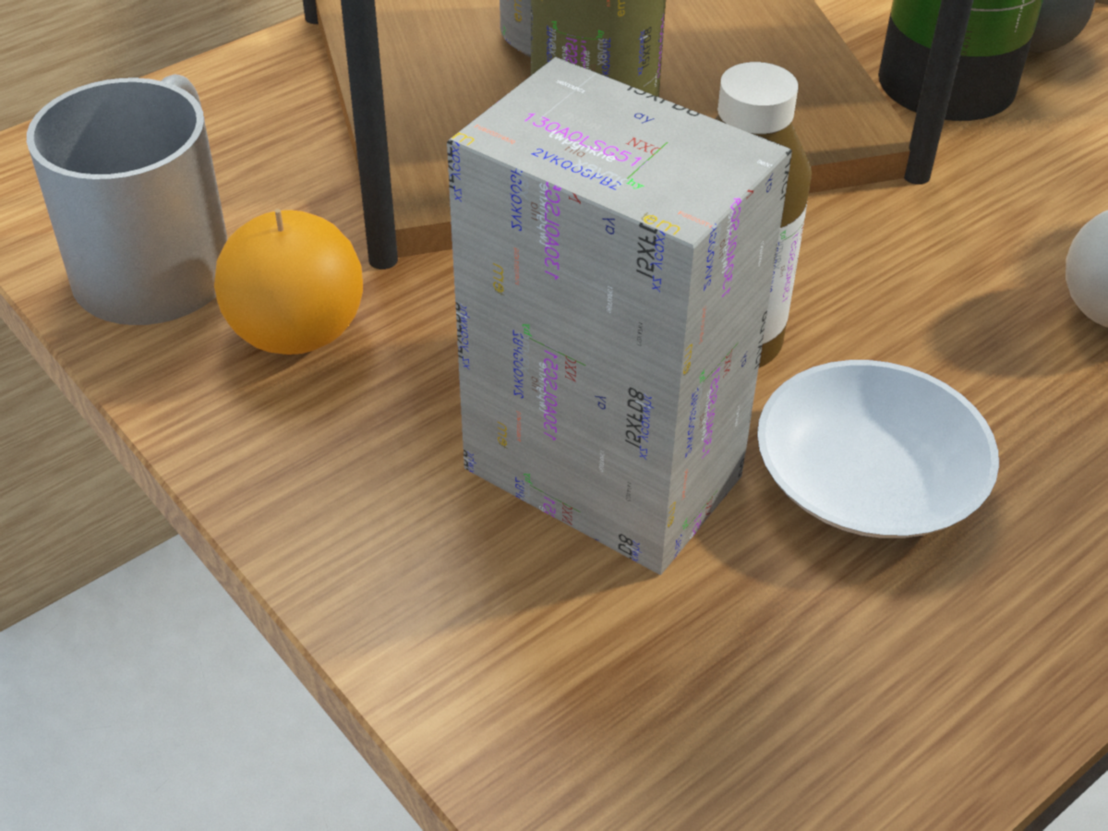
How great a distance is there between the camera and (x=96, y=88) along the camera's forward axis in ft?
2.14

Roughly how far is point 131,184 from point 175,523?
0.471 ft

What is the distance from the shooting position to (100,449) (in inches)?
55.67

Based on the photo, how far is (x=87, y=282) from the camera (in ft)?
2.14

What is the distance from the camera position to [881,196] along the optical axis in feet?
2.41

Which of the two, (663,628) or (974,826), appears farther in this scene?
(663,628)

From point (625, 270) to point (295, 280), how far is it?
191 millimetres

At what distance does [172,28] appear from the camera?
119.5 centimetres

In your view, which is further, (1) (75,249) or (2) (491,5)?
(2) (491,5)

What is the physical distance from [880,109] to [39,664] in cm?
104.9

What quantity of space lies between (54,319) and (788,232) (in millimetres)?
334

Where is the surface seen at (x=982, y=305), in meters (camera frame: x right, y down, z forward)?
(0.201, -0.052, 0.678)

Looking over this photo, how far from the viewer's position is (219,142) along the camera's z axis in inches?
30.00

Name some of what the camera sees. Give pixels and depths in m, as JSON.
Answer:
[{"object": "box", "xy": [611, 303], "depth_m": 0.486}, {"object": "bowl", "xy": [878, 449], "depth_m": 0.609}]

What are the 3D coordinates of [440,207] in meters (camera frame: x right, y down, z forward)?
(-0.054, -0.100, 0.698)

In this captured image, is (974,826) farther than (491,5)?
No

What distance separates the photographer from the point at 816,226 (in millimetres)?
718

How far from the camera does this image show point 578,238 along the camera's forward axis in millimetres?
476
